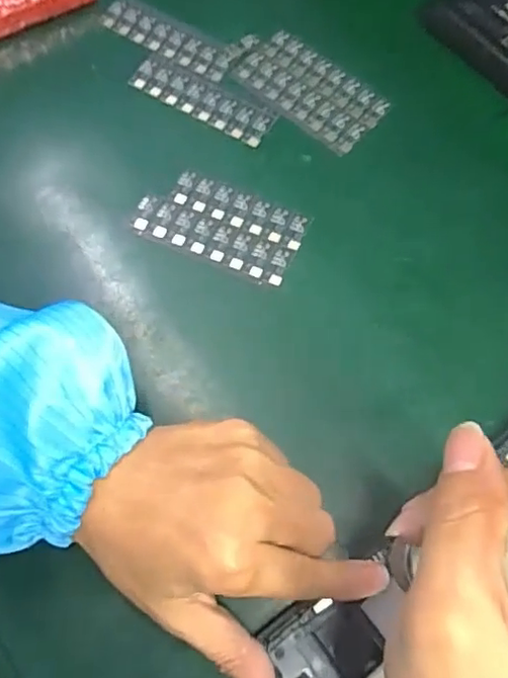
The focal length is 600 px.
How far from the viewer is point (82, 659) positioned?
27.4 cm

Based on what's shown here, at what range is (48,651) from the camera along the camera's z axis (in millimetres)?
277

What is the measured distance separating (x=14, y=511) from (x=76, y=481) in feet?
0.082

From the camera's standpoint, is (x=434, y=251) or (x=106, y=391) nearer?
(x=106, y=391)

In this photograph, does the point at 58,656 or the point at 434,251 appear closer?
the point at 58,656

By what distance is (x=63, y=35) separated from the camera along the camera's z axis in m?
0.420

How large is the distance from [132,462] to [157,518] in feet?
0.092

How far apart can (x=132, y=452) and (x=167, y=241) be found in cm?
13.6

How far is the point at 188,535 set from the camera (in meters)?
0.230

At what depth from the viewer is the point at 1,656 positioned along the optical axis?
0.915 feet

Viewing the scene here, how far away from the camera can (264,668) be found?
246 millimetres

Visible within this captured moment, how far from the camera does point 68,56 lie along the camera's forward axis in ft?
1.403

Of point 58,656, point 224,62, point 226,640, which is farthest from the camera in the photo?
point 224,62

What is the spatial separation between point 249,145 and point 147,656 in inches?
11.12

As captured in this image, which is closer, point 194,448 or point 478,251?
point 194,448

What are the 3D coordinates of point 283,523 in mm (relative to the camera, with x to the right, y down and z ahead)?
(13, 73, 237)

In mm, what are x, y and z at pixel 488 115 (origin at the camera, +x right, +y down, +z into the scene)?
(155, -145, 385)

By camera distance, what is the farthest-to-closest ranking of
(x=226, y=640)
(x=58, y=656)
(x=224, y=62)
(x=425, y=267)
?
1. (x=224, y=62)
2. (x=425, y=267)
3. (x=58, y=656)
4. (x=226, y=640)

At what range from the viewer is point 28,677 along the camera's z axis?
0.274 metres

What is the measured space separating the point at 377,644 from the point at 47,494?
0.152 meters

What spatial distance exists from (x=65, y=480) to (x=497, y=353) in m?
0.233

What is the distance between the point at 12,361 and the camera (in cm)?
25.0

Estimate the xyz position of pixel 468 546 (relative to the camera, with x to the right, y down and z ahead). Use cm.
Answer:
(5.6, 5.4, 15.1)
